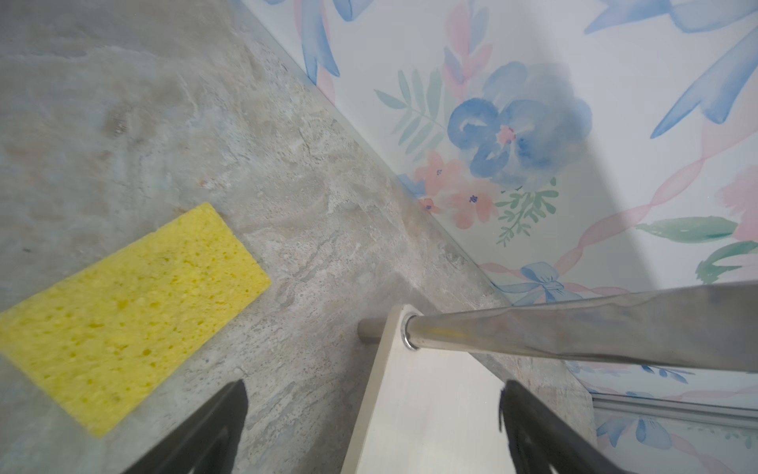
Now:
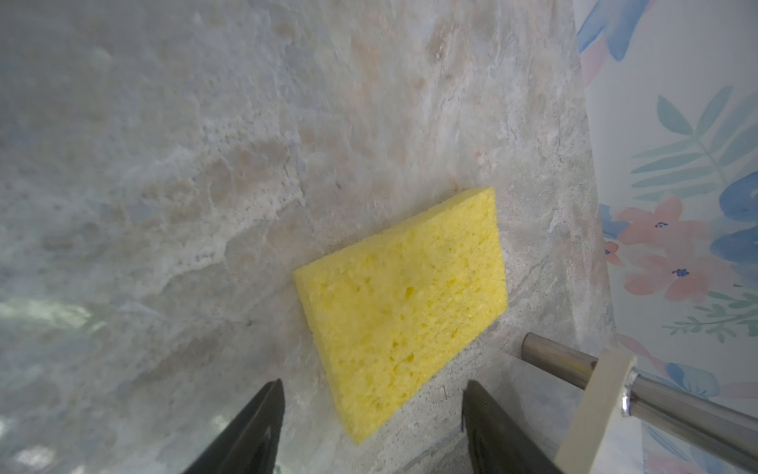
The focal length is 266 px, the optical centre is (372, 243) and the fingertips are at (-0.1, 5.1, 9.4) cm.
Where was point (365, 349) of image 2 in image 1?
[78, 359]
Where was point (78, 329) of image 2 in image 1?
out of view
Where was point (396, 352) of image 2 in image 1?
[123, 352]
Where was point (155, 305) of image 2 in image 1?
out of view
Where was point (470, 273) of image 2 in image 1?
[204, 270]
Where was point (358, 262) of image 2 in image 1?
[42, 297]
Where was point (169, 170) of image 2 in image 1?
out of view
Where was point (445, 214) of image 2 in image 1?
[149, 236]
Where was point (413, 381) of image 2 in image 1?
[158, 369]
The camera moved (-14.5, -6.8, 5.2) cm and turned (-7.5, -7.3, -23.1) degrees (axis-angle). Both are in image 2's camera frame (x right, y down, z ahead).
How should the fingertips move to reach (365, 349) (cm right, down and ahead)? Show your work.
In image 1: (78, 359)
Lens distortion: small
With the camera's turn undone = (78, 359) rotated by (7.5, 7.3, 23.1) degrees = (136, 210)
Parallax in x = 136 - 365 = -229 px
Pixels from centre = 136 - 372 = -236 px
Depth = (focal length * move right - pixels from centre * move ahead) / parallax = (266 * (-14.5) - (-236) * 5.2) / (-229) = (-3857 - (-1227.2)) / (-229) = -2629.8 / (-229) = 11.5 cm
Right of the camera ~ -0.3 cm
Down from the camera ~ 4.3 cm
From the fingertips = (right, down, depth) - fingertips = (-0.3, 4.3, 11.5) - (-0.1, 5.1, 9.4) = (-0.2, -0.8, 2.1) cm
Is that point where the fingertips would close? no
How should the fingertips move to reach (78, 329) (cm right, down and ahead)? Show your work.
In image 1: out of view, so can't triangulate
Depth ~ 7.6 cm
Right of the camera ~ -8.5 cm
Down from the camera ~ 2.3 cm
From the fingertips = (right, down, depth) - fingertips = (-8.5, 2.3, 7.6) - (-0.1, 5.1, 9.4) = (-8.4, -2.8, -1.8) cm
Is that point where the fingertips would close? no
